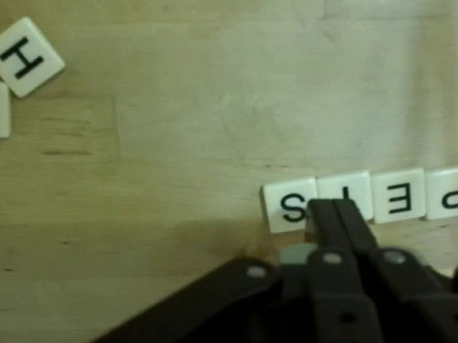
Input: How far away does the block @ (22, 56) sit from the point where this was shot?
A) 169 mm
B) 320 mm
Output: A) 169 mm
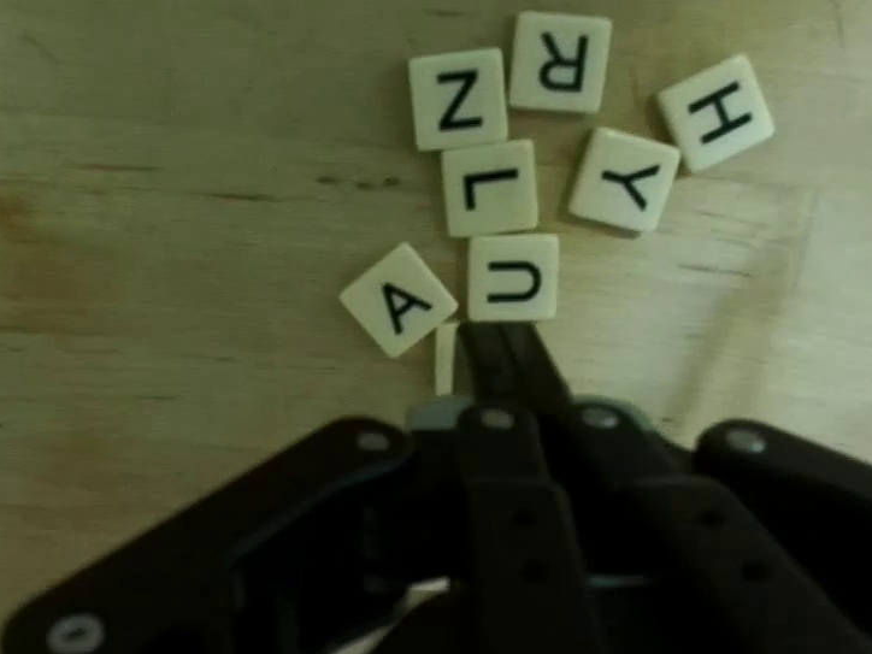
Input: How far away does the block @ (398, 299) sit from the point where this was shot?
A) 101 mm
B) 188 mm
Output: B) 188 mm
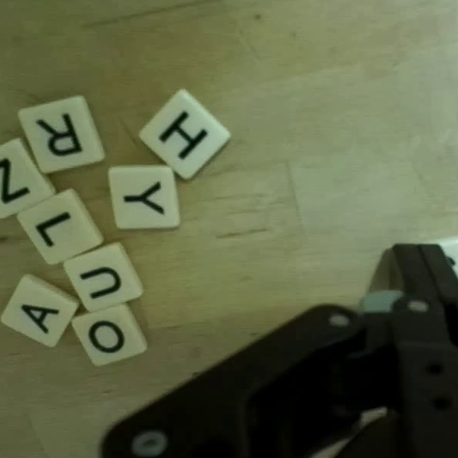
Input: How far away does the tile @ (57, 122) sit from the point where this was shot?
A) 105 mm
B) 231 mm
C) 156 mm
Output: C) 156 mm
